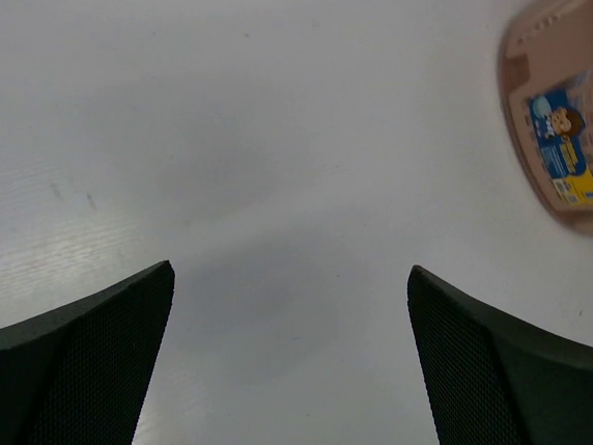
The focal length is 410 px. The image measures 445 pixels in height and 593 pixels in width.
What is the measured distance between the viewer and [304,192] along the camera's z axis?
42.4 centimetres

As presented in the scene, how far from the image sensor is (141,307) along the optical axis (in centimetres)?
12.2

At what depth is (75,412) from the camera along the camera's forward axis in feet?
0.289

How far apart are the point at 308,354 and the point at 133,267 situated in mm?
189

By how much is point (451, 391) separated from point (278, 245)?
1.029 feet

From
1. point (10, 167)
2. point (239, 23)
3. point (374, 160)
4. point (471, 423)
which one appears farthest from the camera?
point (374, 160)

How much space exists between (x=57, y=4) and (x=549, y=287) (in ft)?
2.108

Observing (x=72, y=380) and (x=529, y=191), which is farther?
(x=529, y=191)

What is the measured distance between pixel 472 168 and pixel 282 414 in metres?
0.364

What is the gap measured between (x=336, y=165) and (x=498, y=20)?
1.096 feet

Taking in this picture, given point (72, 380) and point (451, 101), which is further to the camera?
point (451, 101)

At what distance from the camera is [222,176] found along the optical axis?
0.396 meters

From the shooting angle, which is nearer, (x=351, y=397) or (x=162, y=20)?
(x=162, y=20)

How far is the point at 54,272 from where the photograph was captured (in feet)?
1.115

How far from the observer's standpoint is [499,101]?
0.531 meters

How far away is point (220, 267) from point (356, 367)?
7.04 inches

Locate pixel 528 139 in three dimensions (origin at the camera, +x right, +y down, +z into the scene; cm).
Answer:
(29.6, -10.6, 50.8)

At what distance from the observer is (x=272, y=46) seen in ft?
1.398

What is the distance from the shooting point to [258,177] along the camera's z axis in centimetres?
40.9

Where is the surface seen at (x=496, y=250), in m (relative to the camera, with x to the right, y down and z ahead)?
(0.253, 0.035, 0.506)

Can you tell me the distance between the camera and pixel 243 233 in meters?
0.398

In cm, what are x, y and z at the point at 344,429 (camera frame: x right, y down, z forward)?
(5.0, 21.4, 41.5)

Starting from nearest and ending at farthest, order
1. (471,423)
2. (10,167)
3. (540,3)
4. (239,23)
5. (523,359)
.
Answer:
(523,359) → (471,423) → (10,167) → (239,23) → (540,3)
